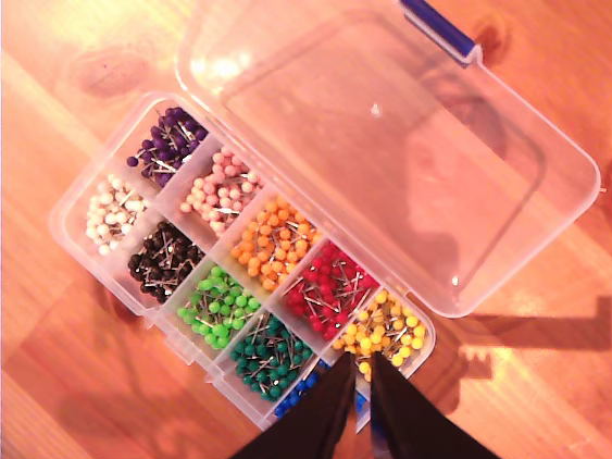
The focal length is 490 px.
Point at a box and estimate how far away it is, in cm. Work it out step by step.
Pixel: (367, 113)
Edge pixels: (178, 60), (450, 317)
Size in pixels = √((450 − 178)² + (317 − 60)²) = 374 px
True size ≈ 13.3 cm
Depth = focal length × true size / size in pixels = 490 × 13.3 / 374 = 17.4 cm
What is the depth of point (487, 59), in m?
0.169
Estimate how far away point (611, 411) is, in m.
0.171
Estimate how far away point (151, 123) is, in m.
0.178
